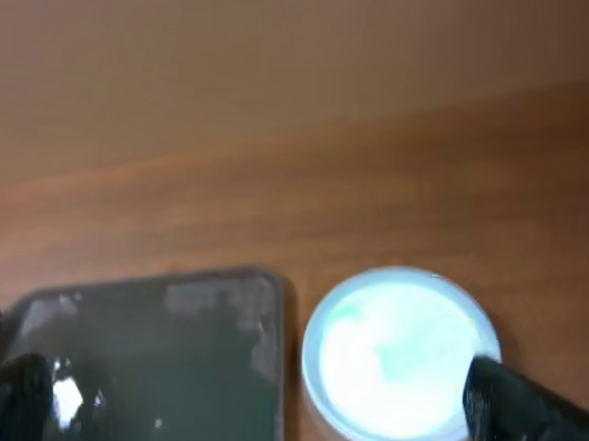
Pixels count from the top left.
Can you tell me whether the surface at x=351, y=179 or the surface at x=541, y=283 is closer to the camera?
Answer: the surface at x=541, y=283
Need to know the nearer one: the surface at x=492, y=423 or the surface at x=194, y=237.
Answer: the surface at x=492, y=423
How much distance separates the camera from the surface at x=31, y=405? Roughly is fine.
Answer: 8cm
